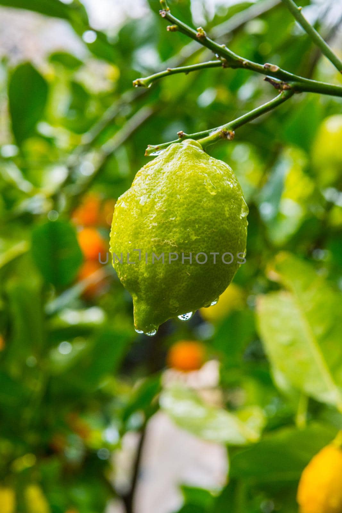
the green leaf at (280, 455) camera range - 51 cm
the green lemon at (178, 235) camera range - 33 cm
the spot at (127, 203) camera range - 35 cm
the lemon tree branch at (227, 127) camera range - 32 cm
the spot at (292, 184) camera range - 76 cm
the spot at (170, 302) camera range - 34 cm
